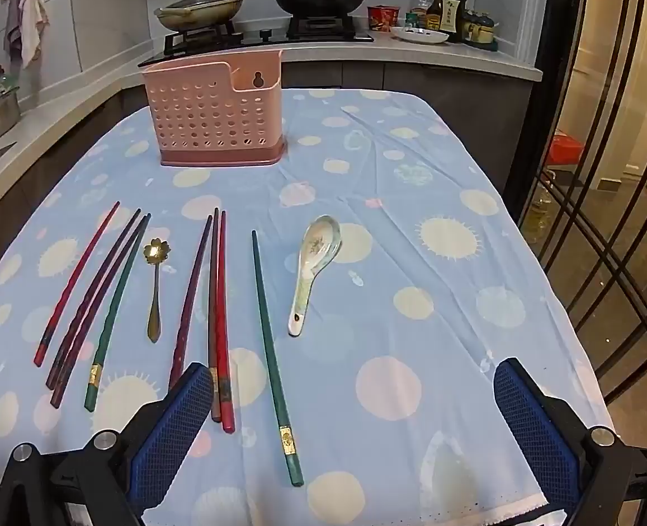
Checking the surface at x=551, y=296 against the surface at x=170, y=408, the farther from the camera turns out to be the surface at x=551, y=296.
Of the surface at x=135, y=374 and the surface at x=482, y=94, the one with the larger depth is the surface at x=482, y=94.
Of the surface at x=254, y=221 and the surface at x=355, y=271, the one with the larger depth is the surface at x=254, y=221.
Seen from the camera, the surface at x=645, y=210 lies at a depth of fifty-eight centimetres.
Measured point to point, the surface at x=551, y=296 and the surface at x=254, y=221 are thirty-one centimetres apart.
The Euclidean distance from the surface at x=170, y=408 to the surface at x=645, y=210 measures ninety-nine centimetres.
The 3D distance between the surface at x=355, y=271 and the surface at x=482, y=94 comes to ninety-four centimetres.
